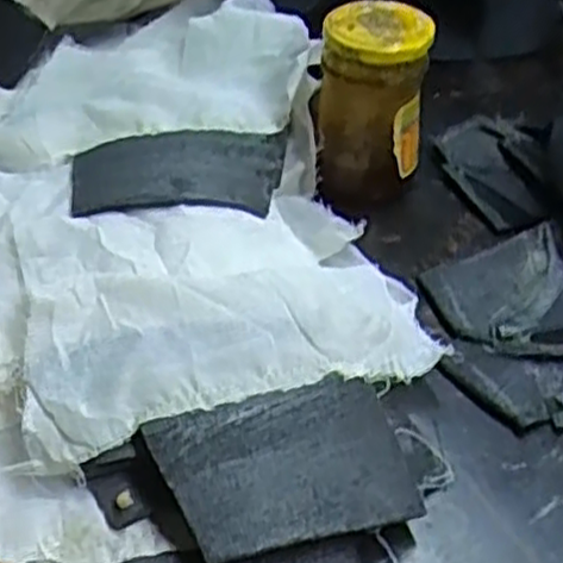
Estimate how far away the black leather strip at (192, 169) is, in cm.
47.1
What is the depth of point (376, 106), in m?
0.47
